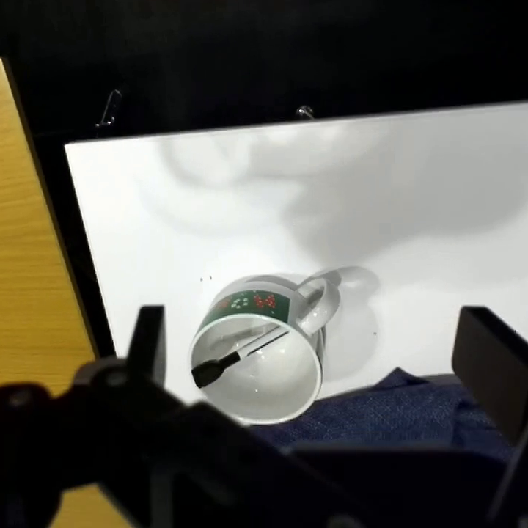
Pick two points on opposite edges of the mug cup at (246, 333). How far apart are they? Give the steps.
Actual size ≈ 10.8 cm
Edge pixels: (201, 322), (323, 352)
Size in the image = √((323 − 201)² + (352 − 322)²) = 126 px
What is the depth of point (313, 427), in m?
0.576
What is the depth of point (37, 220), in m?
0.551
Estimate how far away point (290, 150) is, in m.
0.470
